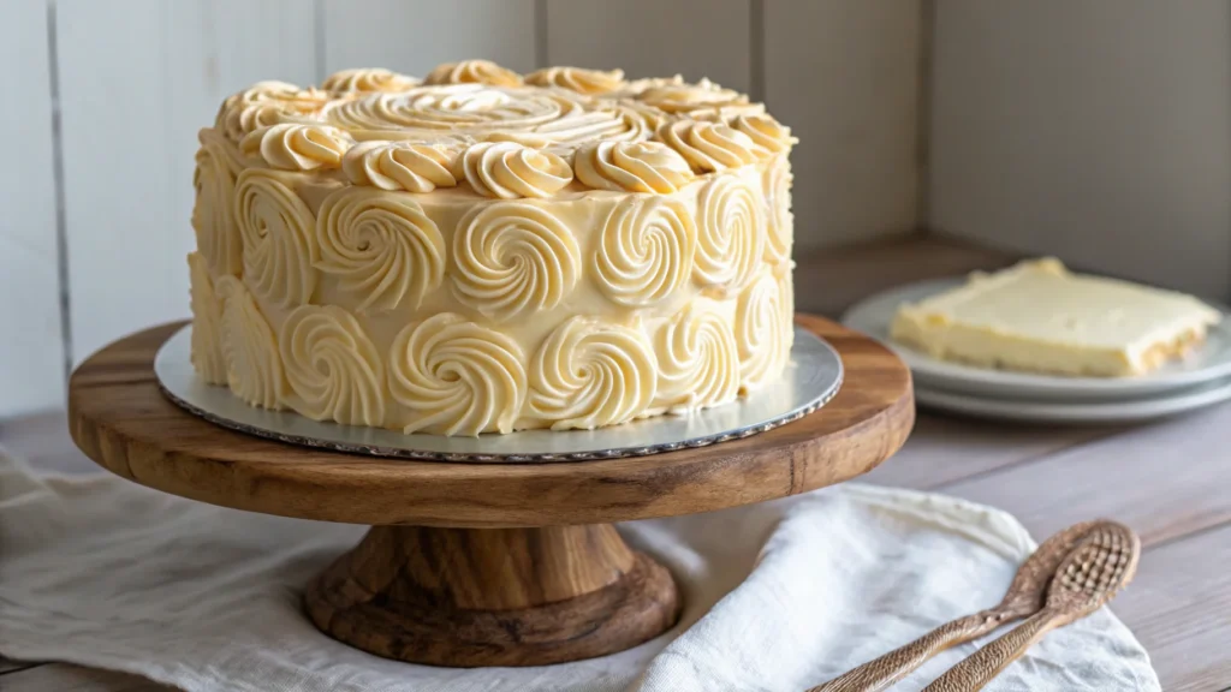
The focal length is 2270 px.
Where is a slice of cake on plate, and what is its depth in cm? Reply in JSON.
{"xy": [1054, 323], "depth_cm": 107.6}
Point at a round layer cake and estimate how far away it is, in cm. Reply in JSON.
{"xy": [494, 248], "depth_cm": 75.1}
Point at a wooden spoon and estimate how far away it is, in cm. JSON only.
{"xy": [1062, 606], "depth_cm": 83.2}
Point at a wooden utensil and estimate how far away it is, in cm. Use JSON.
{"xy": [971, 624], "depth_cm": 81.3}
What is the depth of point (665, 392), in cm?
78.3
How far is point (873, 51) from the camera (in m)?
1.38
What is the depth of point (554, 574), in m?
0.83
